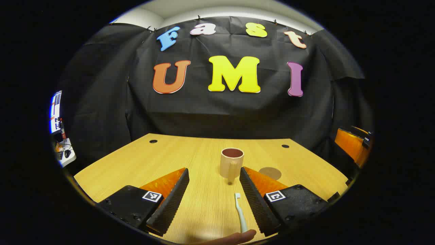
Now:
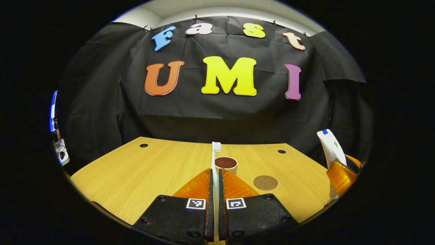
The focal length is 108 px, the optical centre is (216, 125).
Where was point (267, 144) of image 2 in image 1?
[271, 139]
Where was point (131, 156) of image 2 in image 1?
[140, 152]
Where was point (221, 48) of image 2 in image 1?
[225, 48]
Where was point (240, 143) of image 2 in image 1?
[245, 138]
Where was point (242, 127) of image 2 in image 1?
[247, 123]
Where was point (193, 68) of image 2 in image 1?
[199, 67]
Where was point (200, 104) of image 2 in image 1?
[207, 101]
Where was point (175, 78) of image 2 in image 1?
[182, 77]
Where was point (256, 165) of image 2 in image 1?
[261, 158]
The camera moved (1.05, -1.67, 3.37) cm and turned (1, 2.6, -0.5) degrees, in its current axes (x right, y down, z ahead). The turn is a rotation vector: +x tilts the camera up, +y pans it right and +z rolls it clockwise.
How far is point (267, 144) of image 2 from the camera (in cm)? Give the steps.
Same point in image 1: (271, 139)
Lens distortion: too large to triangulate
Estimated depth ≈ 64.7 cm
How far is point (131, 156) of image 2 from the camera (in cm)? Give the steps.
Same point in image 1: (140, 152)
Lens distortion: too large to triangulate
Estimated depth ≈ 37.8 cm
